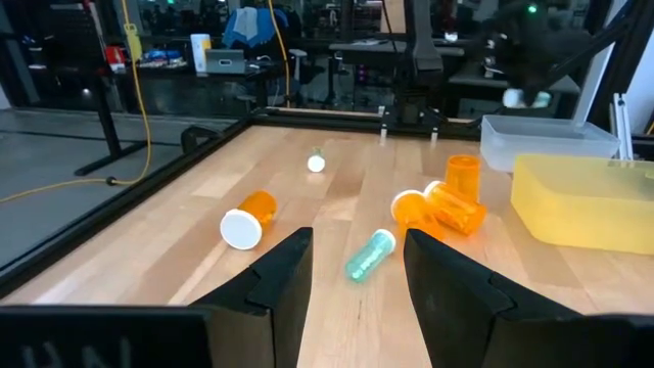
**I'm aiming for the yellow bin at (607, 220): left or right from here?**
Right

**How far is the orange bottle at (246, 220) laterally from where the fingertips are? Answer in centimetres.**
Left: 9.9 centimetres

**How far away along the pointing direction is the pale teal bottle at (378, 248) from the gripper fingertips? Answer in centimetres.**
About 19.7 centimetres

**is the gripper right of the pale teal bottle at (378, 248)
Yes or no?**
No

**The yellow bin: how far in front of the fingers, along the direction the hand points? Answer in centimetres.**
About 21.9 centimetres

**How much distance separates the camera from the orange bottle at (246, 220)? Answer in centimetres.**
About 35.0 centimetres

